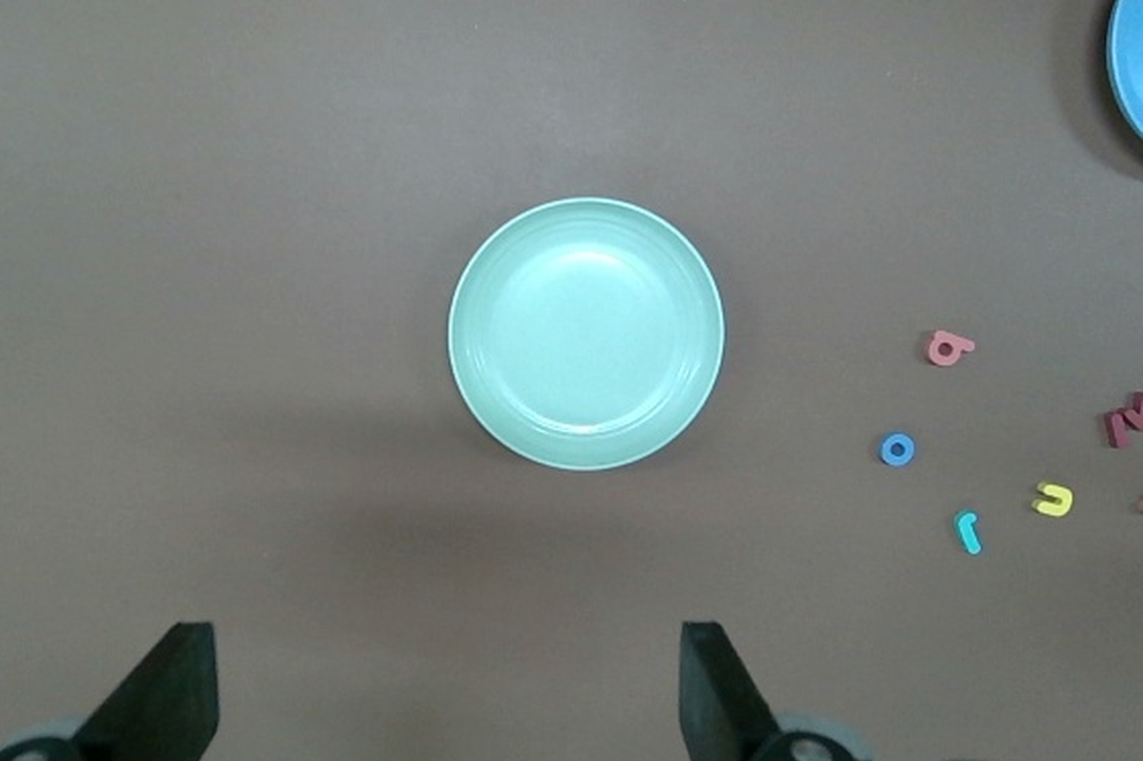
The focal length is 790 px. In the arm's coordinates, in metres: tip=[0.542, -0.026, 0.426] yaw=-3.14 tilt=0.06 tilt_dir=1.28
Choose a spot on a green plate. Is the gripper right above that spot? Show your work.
Green plate: at (587, 335)
Spot straight below the gripper: (496, 342)
Offset right in the picture ≈ 0.068 m
Offset up in the picture ≈ 0.004 m
Picture right, in the arm's axes = (cos(yaw), sin(yaw)) = (cos(-3.14), sin(-3.14)) = (-1.000, -0.002)
Picture up, in the arm's axes = (-sin(yaw), cos(yaw)) = (0.002, -1.000)
Move = offset right * picture right + offset up * picture up = 0.068 * (-1.000, -0.002) + 0.004 * (0.002, -1.000) = (-0.068, -0.004) m
New position = tip + move = (0.542, -0.026) + (-0.068, -0.004) = (0.474, -0.030) m
Distance to move = sqrt((-0.068)^2 + (-0.004)^2) = 0.068 m
Lined up (within 0.02 m)? 0.068 >= 0.02, so no
